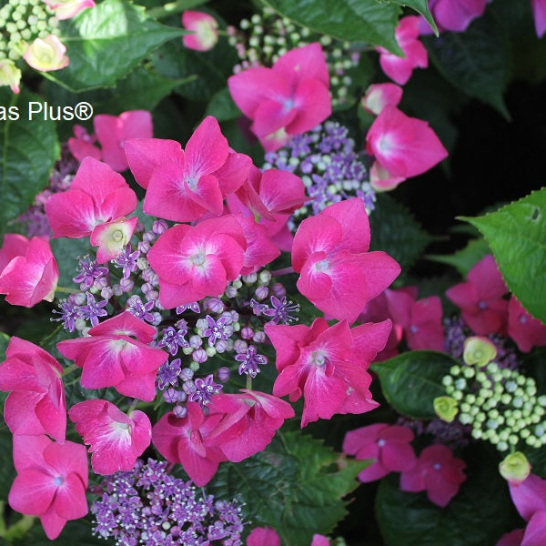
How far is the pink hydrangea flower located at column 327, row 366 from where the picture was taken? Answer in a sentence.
The depth is 42.7 centimeters.
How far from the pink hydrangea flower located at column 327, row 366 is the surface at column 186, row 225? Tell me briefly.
Somewhere around 7.2 centimeters.
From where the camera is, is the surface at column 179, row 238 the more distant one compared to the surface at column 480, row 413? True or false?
false
